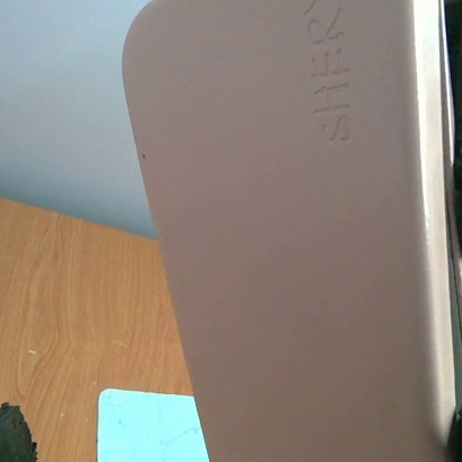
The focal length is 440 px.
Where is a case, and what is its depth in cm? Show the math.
Position in the image: (306, 282)
Edges: (167, 273), (449, 268)
Size in the image = sqrt((449 - 167)^2 + (273 - 268)^2) = 282 px
Actual size ≈ 6.4 cm
Distance = focal length * actual size / size in the image = 440 * 6.4 / 282 = 10.0 cm
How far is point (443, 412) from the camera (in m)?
0.09
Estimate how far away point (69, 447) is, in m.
0.39
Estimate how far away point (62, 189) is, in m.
0.65
